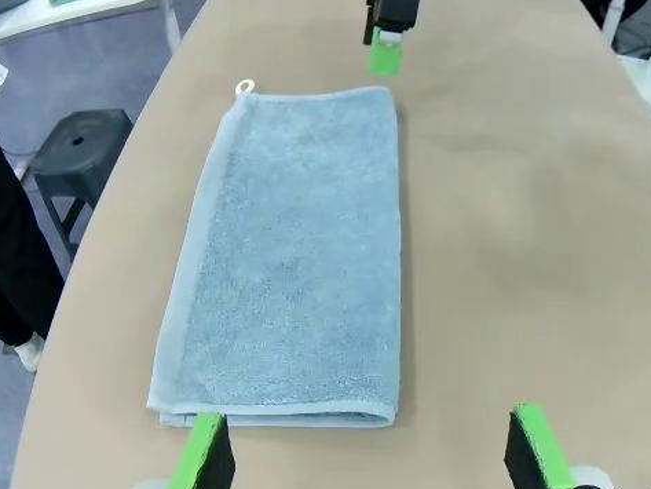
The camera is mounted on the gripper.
<question>Farther one, point <59, 222> or point <463, 367>?</question>
<answer>Point <59, 222>.</answer>
<question>Tell me whether point <343, 451> is closer to the camera than point <633, 240>. Yes or no?</question>
<answer>Yes.</answer>
<question>Determine the distance from point <476, 442> to point <343, 451>. (Unit: mm) Roughly is fine.</question>
<answer>88 mm.</answer>
<question>At what distance from the camera does point <476, 442> appear in mm? Roughly is fine.</question>
<answer>299 mm.</answer>
<question>Camera distance of point <476, 205> in mm? Roughly is fine.</question>
<answer>421 mm.</answer>
<question>Where along the depth axis is point <277, 263>, counting from the camera in mm? Roughly is fine.</question>
<answer>396 mm.</answer>
<question>Can you measure point <463, 367> to point <633, 240> in mm? Roughly is fine.</question>
<answer>210 mm.</answer>
